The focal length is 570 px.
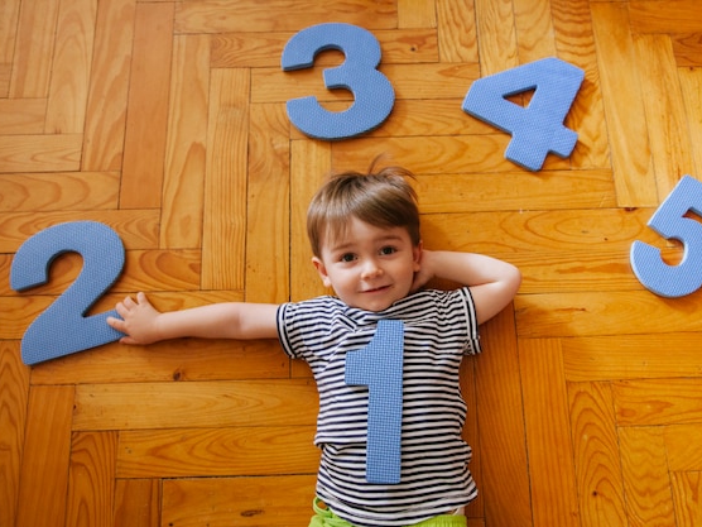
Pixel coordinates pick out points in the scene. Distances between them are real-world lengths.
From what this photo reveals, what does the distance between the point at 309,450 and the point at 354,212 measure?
416mm

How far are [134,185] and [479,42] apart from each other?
0.78 m

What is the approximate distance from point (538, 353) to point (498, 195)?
0.31 m

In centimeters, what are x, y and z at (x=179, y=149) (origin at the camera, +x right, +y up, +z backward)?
(-34, 23, -116)

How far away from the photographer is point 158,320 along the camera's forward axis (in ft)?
3.34

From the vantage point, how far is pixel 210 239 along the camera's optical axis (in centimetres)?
110

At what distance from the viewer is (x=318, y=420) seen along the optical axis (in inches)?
36.7

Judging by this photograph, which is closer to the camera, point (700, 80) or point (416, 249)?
point (416, 249)

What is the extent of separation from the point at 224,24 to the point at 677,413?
1177 millimetres

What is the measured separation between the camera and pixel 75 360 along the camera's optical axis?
1.03 metres

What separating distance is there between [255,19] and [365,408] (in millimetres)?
866

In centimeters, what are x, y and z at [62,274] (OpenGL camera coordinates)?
(-54, -2, -108)

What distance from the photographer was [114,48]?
48.6 inches

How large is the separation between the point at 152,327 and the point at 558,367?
73 centimetres

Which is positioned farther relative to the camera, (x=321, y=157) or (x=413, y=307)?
(x=321, y=157)

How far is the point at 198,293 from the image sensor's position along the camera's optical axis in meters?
1.07

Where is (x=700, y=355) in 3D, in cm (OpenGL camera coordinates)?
(63, -17, -102)

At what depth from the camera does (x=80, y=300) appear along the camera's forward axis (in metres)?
1.05

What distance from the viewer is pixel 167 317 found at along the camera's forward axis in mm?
1018

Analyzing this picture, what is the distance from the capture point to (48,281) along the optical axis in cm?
108

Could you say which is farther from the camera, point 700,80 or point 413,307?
point 700,80
